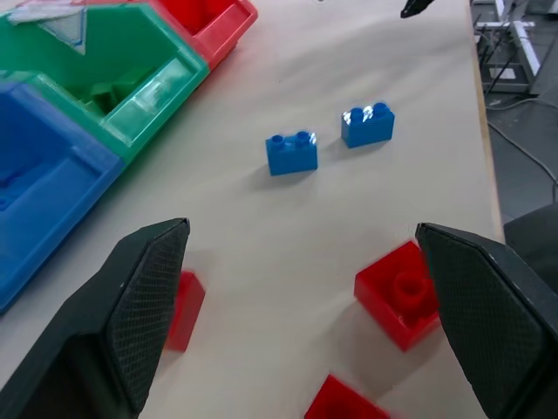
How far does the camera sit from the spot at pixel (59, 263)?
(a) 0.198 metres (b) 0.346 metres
(a)
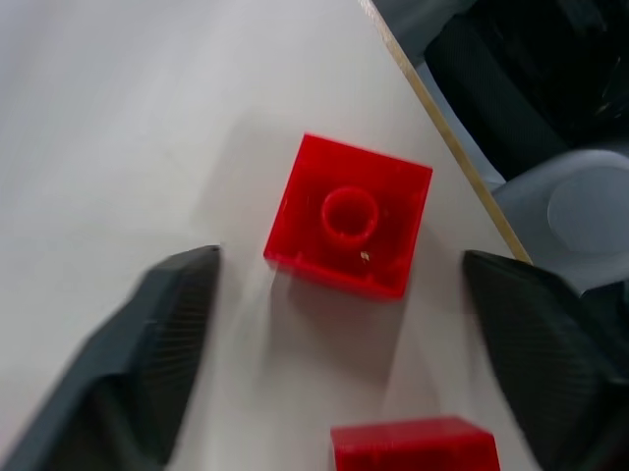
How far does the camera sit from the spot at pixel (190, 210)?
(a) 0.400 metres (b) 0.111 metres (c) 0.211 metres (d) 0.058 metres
(b)
